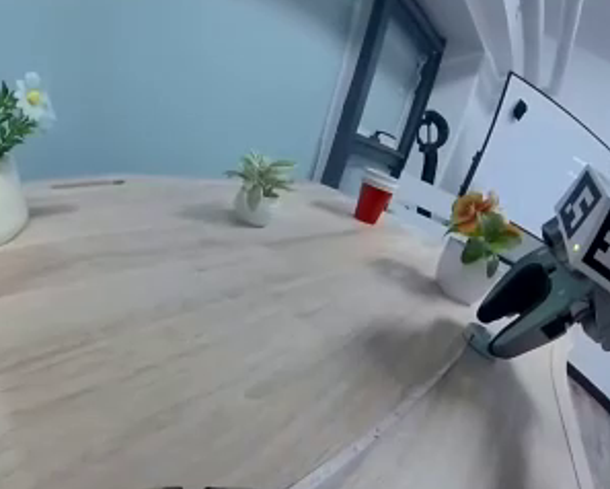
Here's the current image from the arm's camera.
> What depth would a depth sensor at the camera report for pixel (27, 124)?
0.189 m
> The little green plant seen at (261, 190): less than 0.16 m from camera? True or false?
false
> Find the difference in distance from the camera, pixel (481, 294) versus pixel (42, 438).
0.354 m
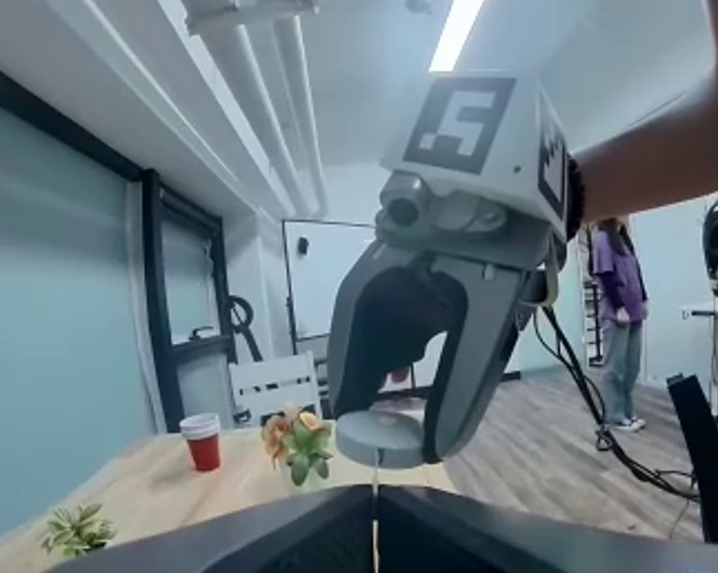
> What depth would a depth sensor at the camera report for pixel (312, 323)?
2.451 m
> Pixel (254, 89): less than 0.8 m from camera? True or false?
false
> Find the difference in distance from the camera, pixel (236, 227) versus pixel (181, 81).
1.197 m
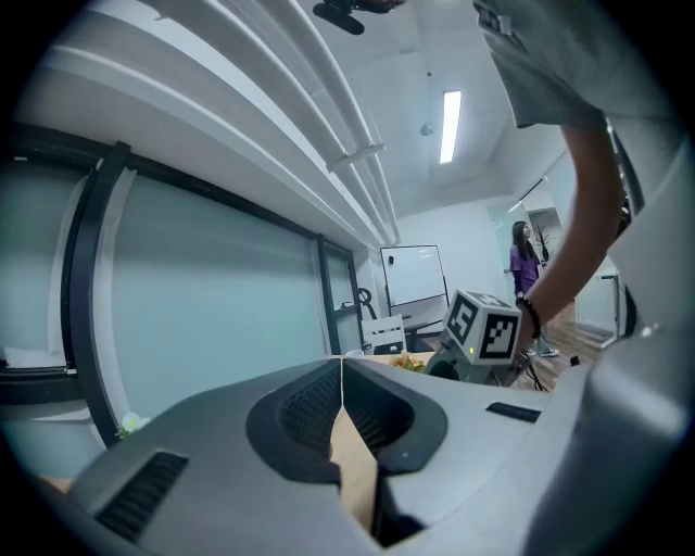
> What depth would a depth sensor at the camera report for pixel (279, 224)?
1.203 m
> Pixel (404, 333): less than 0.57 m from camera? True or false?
false
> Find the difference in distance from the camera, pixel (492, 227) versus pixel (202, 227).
1.745 m
